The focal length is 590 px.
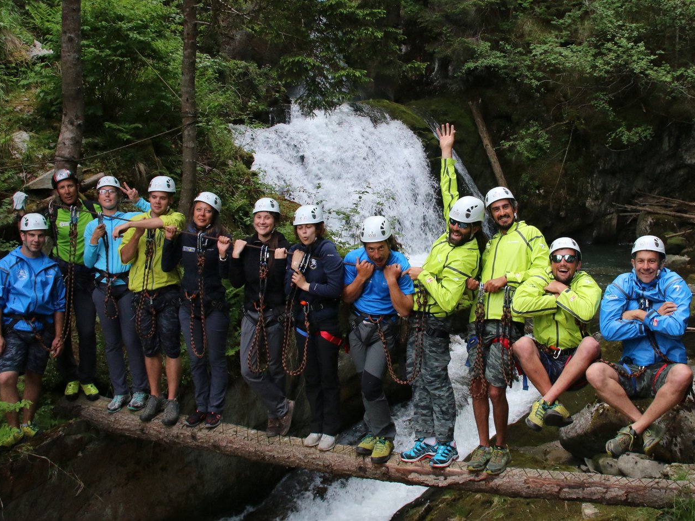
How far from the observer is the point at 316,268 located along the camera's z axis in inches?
203

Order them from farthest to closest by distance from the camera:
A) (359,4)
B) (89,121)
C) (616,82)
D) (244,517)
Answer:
(616,82) → (359,4) → (89,121) → (244,517)

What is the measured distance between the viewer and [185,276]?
218 inches

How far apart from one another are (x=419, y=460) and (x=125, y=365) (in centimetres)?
323

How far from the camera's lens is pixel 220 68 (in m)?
10.8

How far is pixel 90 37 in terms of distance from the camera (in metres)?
7.99

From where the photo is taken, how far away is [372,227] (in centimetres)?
482

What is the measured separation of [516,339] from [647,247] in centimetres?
125

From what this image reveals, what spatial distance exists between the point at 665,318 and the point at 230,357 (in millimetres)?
4590

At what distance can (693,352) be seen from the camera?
9.07m

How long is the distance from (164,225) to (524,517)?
4.43 meters

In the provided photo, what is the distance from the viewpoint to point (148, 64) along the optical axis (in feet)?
26.7

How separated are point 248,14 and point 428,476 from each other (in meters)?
6.06

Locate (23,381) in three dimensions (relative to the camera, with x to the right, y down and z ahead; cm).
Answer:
(-323, 122, 616)

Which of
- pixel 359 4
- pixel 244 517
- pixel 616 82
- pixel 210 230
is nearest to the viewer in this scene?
pixel 210 230

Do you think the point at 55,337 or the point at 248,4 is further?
the point at 248,4

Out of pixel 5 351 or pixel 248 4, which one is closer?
pixel 5 351

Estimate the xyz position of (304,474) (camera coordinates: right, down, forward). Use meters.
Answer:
(-0.54, 2.77, 7.69)

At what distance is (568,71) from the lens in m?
16.0

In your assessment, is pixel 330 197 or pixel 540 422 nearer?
pixel 540 422

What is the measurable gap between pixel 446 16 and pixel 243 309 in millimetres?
14598

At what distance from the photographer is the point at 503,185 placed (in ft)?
55.0

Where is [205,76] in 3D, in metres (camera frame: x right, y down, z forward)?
(-2.22, -2.90, 9.46)
